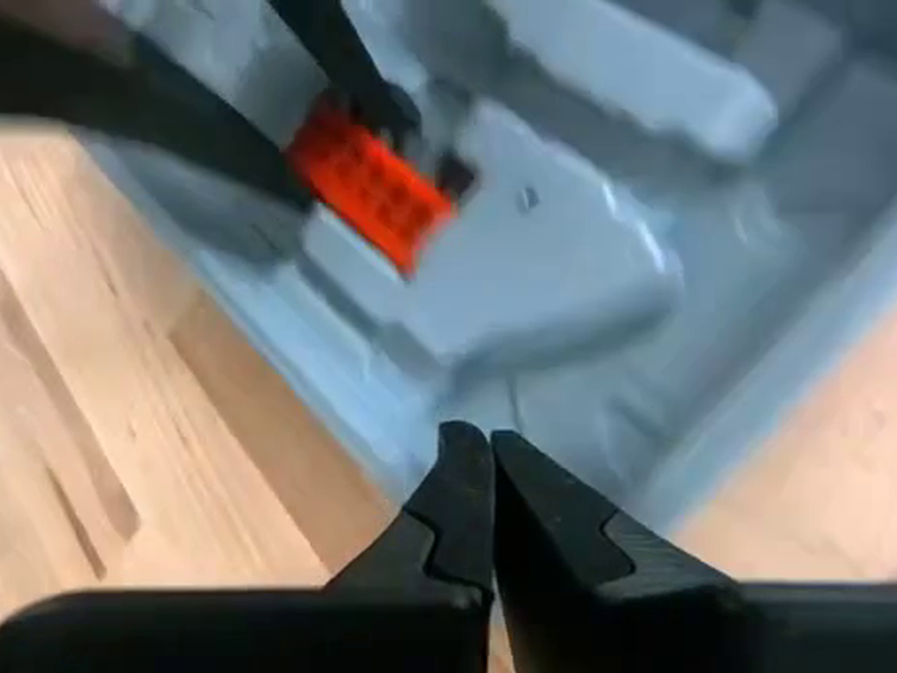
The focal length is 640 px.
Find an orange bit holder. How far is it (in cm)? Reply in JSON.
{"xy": [371, 188], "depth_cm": 15.2}
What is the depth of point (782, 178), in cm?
11.5
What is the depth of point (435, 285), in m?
0.14
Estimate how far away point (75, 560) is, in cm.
19.8
